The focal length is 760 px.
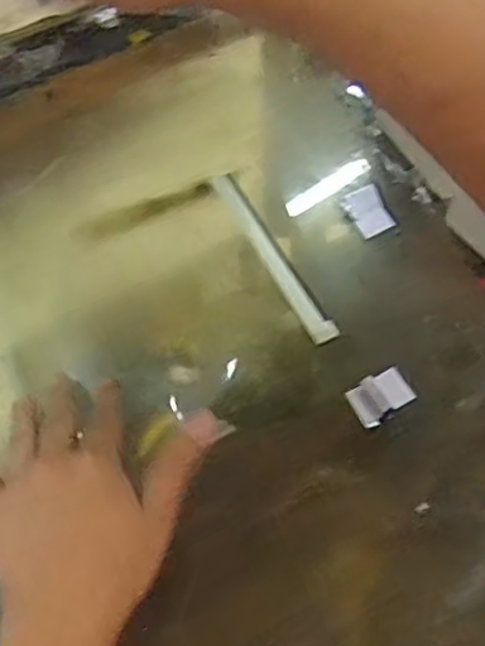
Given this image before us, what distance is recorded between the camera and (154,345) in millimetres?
554

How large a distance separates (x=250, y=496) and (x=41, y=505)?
0.684 feet

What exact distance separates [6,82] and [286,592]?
0.48m

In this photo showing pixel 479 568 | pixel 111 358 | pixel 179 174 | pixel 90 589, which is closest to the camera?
pixel 90 589

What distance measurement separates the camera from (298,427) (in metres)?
0.57

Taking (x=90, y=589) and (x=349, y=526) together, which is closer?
(x=90, y=589)

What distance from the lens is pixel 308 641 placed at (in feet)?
1.83

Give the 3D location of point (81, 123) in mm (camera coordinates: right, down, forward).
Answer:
(-133, -165, 626)

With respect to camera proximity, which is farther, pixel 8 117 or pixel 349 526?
pixel 8 117

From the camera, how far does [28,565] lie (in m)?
0.39

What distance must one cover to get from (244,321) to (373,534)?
0.18 m

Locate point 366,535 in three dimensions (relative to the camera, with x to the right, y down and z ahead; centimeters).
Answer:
(9.2, 15.7, 55.8)

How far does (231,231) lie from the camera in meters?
0.58

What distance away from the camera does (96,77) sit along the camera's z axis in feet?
2.16

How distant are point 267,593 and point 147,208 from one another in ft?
1.01

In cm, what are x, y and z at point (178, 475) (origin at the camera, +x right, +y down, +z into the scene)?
(-3.6, 8.6, 43.0)

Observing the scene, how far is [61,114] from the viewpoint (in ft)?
2.08

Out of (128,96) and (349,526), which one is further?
(128,96)

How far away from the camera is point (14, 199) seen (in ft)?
1.93

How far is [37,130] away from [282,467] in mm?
337

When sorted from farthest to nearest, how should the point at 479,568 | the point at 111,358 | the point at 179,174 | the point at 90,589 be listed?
the point at 179,174, the point at 111,358, the point at 479,568, the point at 90,589

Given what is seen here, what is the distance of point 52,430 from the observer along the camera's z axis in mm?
460

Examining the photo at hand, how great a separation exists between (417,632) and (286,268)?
0.28 m
